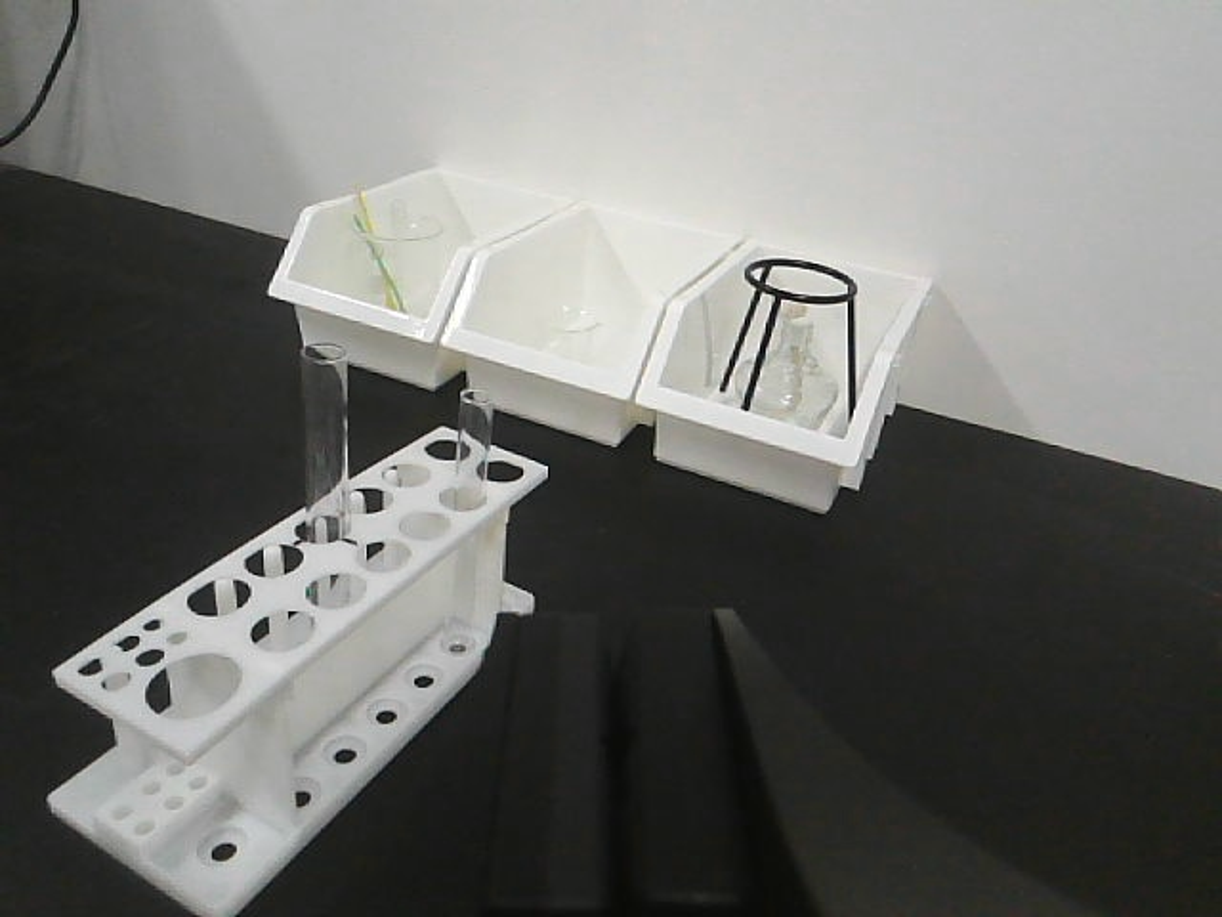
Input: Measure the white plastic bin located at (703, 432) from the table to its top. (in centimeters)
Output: I'd say 12.2 cm.
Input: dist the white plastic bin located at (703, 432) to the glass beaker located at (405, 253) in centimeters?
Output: Around 33.6 cm.
